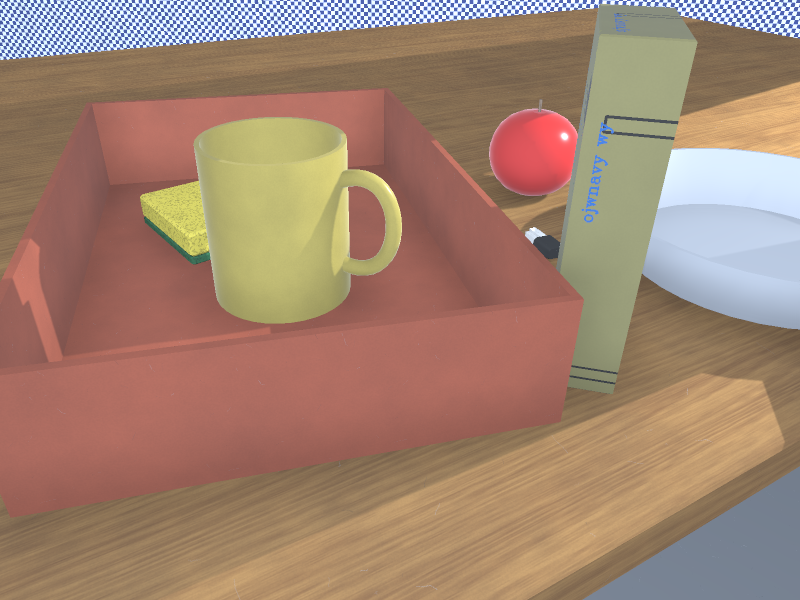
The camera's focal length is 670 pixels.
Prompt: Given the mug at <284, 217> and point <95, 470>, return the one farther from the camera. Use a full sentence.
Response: Of the two, the mug at <284, 217> and point <95, 470>, the farther is the mug at <284, 217>.

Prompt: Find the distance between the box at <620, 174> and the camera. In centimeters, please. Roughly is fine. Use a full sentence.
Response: The range from the camera to the box at <620, 174> is 30 centimetres.

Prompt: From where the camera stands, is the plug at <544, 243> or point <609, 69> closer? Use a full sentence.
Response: Depth-wise, of the plug at <544, 243> and point <609, 69>, the nearer is point <609, 69>.

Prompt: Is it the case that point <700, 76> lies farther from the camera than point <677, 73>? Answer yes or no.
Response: yes

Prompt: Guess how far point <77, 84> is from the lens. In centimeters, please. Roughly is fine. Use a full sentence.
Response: The camera depth at point <77, 84> is 89 centimetres.

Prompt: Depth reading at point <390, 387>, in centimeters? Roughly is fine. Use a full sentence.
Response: Looking through the camera, point <390, 387> is about 30 centimetres away.

